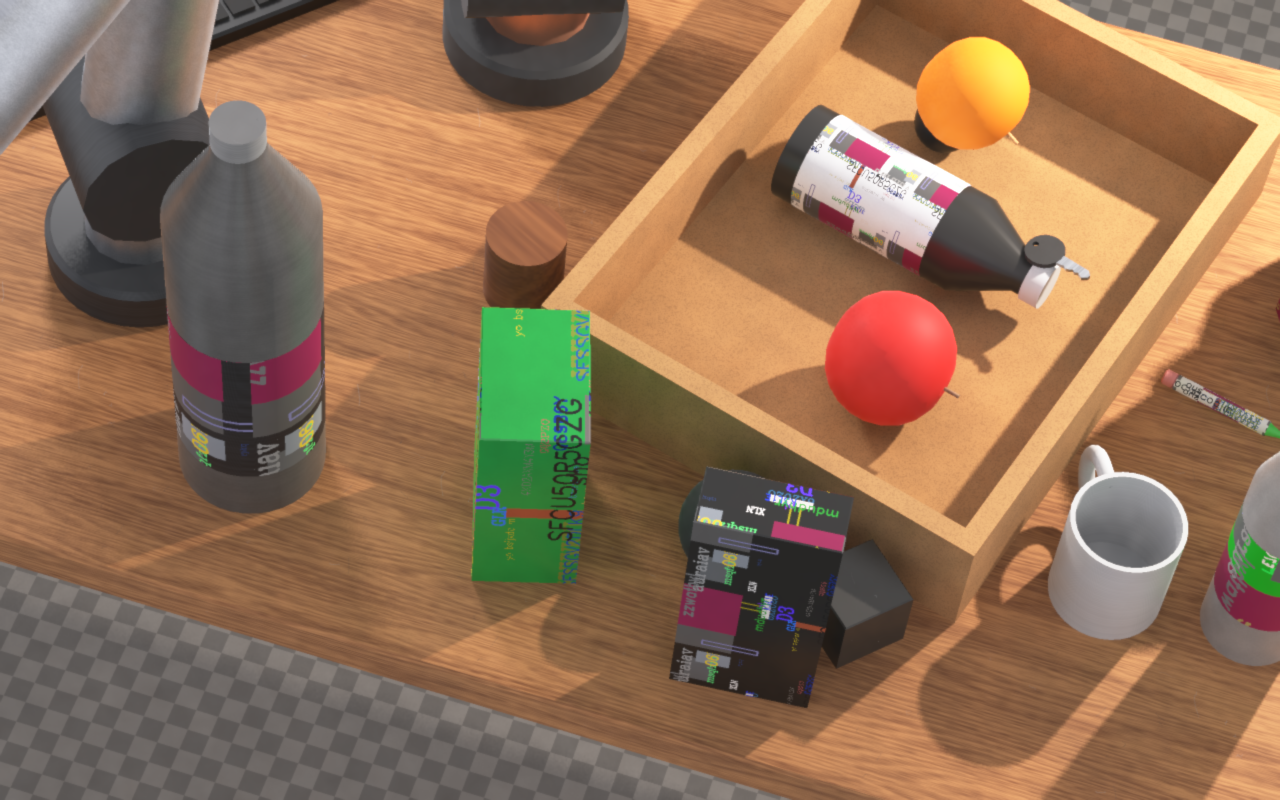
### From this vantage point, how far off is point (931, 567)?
1.92 m

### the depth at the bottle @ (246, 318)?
1.80 m

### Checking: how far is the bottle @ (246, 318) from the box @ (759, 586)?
0.32 m

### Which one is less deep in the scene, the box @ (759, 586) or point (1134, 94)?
the box @ (759, 586)

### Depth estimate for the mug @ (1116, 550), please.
1.98 m

